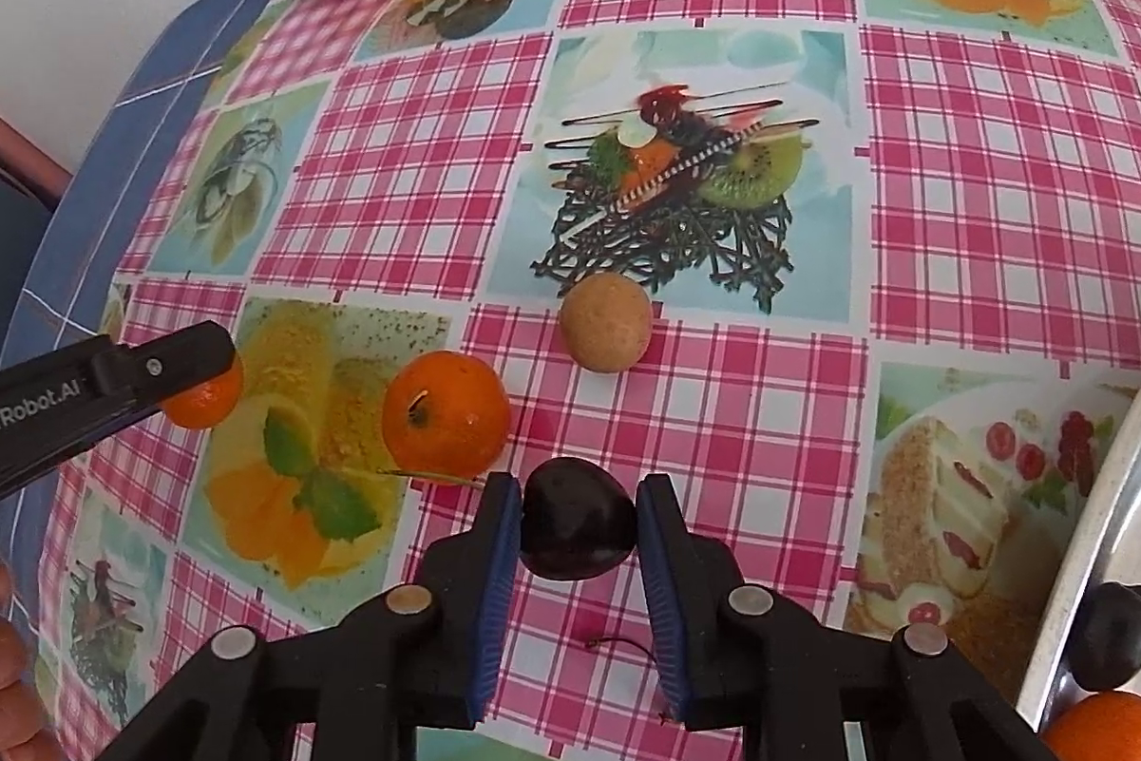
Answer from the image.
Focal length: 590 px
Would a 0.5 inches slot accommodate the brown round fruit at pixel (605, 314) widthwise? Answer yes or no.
No
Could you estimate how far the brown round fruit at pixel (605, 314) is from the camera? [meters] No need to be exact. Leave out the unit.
0.15
